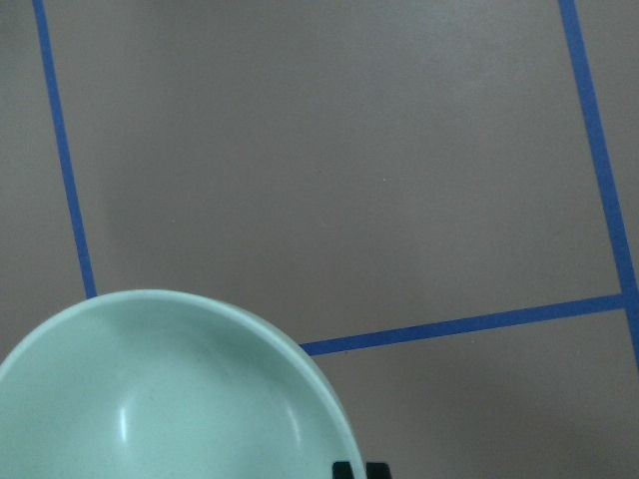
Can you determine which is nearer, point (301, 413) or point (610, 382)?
point (301, 413)

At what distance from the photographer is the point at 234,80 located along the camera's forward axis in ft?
1.163

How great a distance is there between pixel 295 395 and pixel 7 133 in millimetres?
366

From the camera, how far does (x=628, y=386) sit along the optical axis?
300 millimetres

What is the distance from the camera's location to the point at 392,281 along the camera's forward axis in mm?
331

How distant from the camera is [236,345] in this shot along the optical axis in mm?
190

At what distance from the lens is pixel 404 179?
330 mm

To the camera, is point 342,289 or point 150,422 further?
point 342,289

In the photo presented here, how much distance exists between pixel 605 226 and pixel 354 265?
0.553 feet

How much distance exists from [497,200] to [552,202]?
1.39 inches

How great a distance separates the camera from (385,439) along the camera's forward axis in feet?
1.086

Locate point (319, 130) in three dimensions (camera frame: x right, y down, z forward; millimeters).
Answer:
(0, -80, 342)

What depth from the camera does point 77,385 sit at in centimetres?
18.8

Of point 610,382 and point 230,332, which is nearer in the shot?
point 230,332

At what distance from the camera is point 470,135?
1.054 ft

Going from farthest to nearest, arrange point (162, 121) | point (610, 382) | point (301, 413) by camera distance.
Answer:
point (162, 121)
point (610, 382)
point (301, 413)

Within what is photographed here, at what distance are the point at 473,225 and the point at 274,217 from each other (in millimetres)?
144

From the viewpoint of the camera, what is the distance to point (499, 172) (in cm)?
31.7

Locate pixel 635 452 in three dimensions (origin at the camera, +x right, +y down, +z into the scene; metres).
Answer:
(0.207, 0.141, 0.300)

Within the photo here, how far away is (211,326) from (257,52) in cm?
24.1

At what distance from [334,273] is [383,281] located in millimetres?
36

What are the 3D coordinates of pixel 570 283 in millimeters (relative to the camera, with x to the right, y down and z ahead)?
(167, 31, 307)

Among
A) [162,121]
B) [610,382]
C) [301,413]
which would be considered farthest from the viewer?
[162,121]
